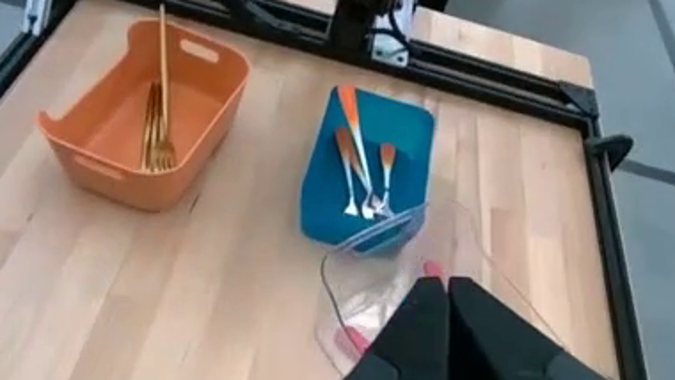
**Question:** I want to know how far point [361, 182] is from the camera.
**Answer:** Roughly 0.677 m.

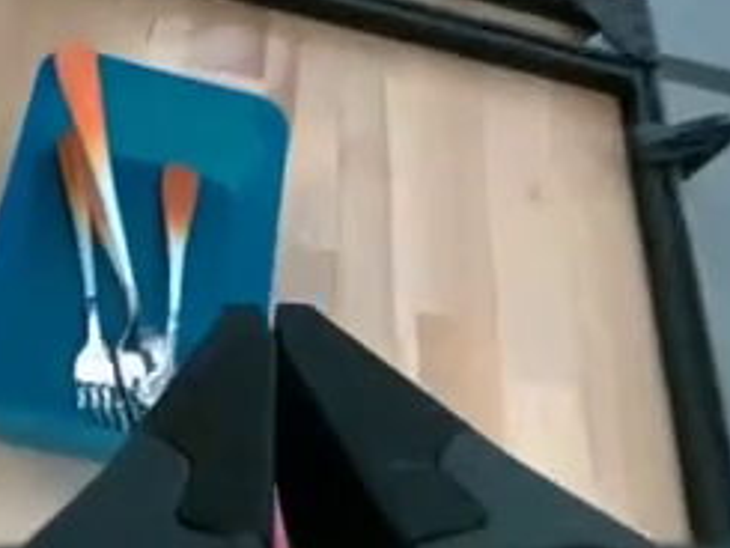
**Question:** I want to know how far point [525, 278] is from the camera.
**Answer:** Roughly 0.579 m.

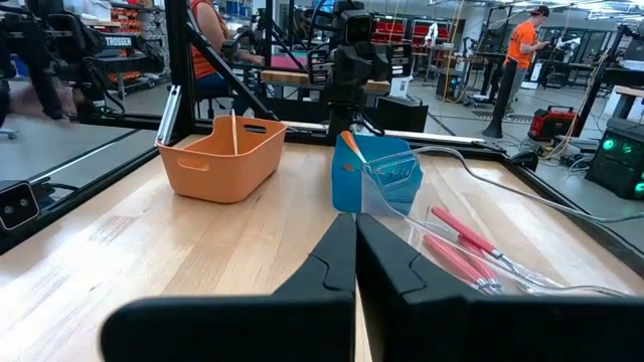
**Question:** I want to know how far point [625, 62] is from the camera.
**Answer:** Roughly 3.223 m.

